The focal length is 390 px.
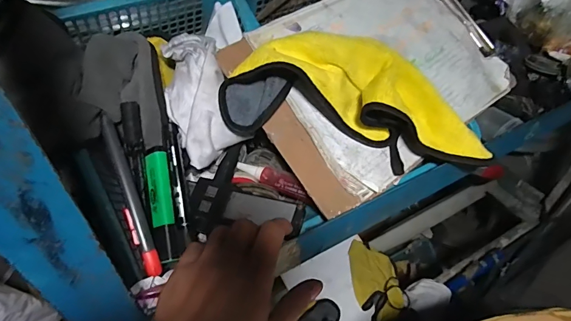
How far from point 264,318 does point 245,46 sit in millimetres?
281

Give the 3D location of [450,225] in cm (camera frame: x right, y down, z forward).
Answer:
(77.4, 30.4, 181.3)

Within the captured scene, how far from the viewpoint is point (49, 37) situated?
1.131ft

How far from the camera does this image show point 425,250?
1.55 metres

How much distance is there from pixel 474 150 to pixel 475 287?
1.39 m

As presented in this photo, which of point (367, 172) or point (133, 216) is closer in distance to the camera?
point (133, 216)

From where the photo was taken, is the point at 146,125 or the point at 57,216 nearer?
the point at 57,216

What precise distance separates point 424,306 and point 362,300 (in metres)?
0.14

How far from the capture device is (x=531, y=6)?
611 millimetres

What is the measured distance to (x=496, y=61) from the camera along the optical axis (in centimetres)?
52.6

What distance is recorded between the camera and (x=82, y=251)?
8.95 inches

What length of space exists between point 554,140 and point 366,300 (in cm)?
95.8

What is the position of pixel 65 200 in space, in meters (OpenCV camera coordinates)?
(-0.113, 0.021, 0.199)

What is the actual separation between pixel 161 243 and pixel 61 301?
4.95 inches

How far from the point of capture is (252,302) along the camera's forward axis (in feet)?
0.96

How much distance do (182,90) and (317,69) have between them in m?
0.14

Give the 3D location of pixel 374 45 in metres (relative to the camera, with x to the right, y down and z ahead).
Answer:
(0.096, -0.124, 0.416)

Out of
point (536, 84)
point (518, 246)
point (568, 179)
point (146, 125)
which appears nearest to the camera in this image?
point (146, 125)

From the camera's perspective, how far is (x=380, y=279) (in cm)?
93.3

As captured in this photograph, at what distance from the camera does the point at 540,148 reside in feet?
4.55

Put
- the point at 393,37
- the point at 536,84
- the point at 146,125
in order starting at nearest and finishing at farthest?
1. the point at 146,125
2. the point at 393,37
3. the point at 536,84

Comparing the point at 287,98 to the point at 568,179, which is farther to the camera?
the point at 568,179

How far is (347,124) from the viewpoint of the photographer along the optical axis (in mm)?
421
